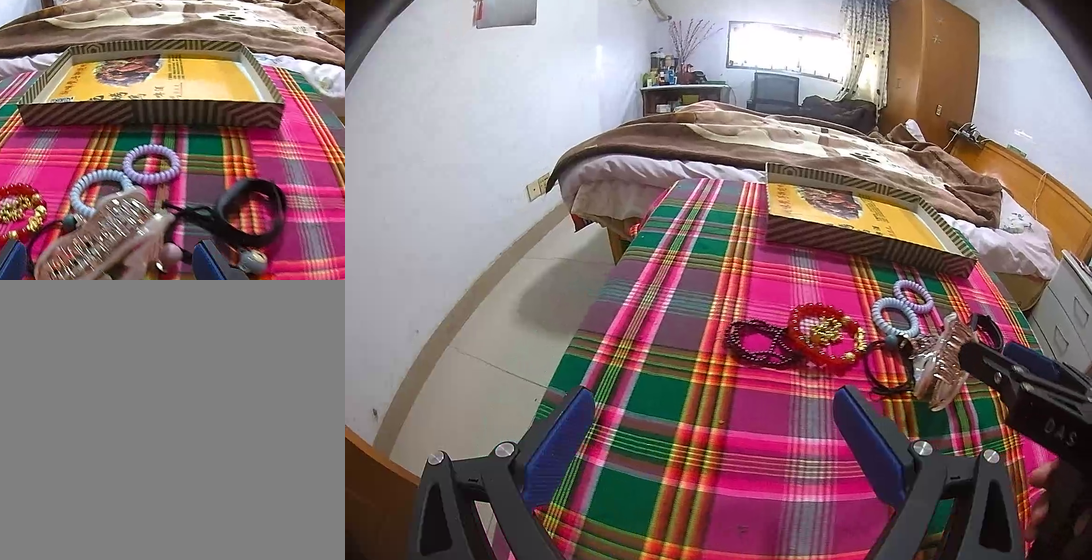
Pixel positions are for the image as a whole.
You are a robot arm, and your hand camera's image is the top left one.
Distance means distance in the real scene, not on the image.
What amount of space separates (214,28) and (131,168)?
775 mm

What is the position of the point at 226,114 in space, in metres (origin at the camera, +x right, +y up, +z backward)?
(0.061, 0.029, -0.290)

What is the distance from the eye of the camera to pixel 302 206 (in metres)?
0.210

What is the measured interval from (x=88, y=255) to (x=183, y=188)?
11.5 centimetres

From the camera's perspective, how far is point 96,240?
0.134 metres

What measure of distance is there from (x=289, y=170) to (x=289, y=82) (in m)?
0.228

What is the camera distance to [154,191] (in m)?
0.221

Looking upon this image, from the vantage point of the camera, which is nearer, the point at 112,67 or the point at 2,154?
the point at 2,154

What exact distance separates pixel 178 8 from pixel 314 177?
43.50 inches

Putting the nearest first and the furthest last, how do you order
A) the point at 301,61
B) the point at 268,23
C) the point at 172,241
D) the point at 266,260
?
the point at 266,260 → the point at 172,241 → the point at 301,61 → the point at 268,23

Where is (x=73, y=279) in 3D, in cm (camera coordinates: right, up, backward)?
(-4.9, -7.2, -11.5)

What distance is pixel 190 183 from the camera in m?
0.230

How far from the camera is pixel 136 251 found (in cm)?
14.6

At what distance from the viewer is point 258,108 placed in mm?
284

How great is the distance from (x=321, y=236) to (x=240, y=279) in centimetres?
14.8

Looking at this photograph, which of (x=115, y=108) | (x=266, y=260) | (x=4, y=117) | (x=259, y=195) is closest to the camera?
(x=266, y=260)

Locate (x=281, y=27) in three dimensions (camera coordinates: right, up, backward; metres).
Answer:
(0.509, 0.503, -1.020)

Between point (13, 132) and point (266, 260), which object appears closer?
point (266, 260)

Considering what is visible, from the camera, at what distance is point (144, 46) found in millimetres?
466

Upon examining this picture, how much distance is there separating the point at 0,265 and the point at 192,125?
252 mm

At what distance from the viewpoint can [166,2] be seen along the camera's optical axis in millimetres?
1223

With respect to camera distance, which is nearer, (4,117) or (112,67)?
(4,117)

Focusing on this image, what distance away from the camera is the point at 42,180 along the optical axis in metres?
0.227
